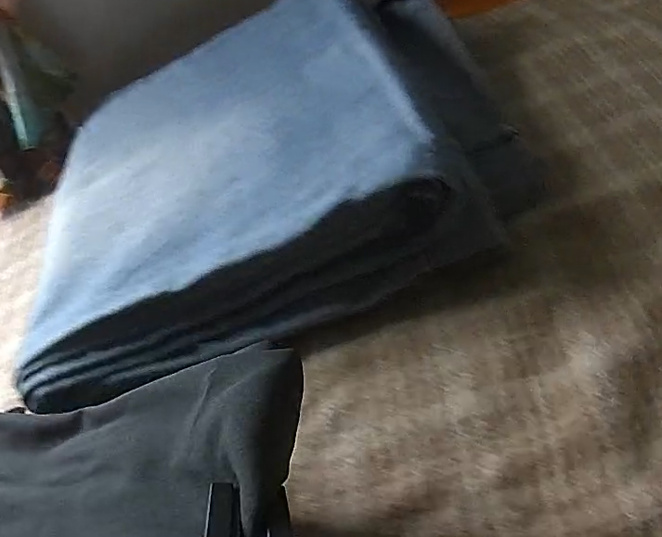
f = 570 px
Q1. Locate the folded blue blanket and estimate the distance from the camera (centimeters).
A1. (259, 170), 26.3 centimetres

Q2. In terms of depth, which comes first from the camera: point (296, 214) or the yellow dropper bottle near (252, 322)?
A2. The camera can't see the yellow dropper bottle from here.

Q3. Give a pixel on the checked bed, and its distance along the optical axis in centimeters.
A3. (649, 355), 17.9 centimetres

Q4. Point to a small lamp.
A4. I'd need a view that shows the small lamp, and this one doesn't.

